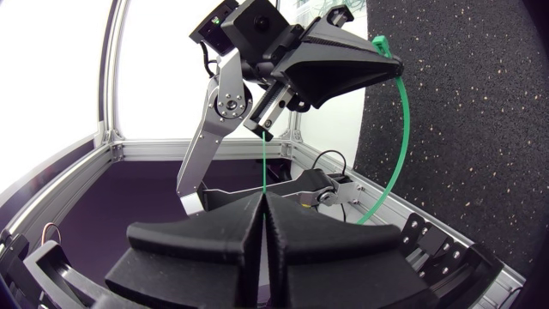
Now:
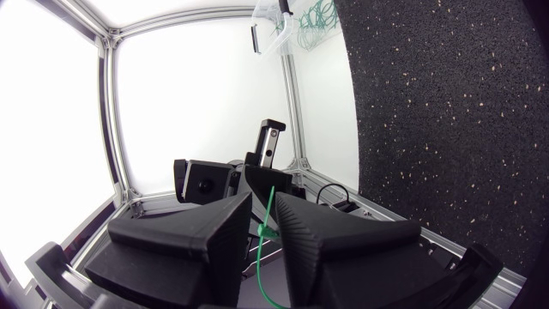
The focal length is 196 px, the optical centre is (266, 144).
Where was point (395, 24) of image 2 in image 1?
[419, 18]
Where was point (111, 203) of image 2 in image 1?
[91, 141]
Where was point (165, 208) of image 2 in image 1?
[148, 155]
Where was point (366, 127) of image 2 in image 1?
[373, 103]
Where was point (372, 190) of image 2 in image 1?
[368, 167]
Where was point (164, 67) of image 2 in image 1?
[179, 12]
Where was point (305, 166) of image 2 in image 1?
[298, 139]
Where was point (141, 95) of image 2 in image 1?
[148, 35]
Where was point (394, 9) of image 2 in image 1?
[421, 6]
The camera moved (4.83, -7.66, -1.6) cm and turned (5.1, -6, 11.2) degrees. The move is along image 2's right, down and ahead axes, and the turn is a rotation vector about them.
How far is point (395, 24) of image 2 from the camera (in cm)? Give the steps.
Match in image 1: (419, 18)
Lens distortion: too large to triangulate
Depth by eye: about 25.5 cm
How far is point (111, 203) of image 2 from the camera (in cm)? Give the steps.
Match in image 1: (91, 141)
Lens distortion: too large to triangulate
Depth by eye: about 53.4 cm
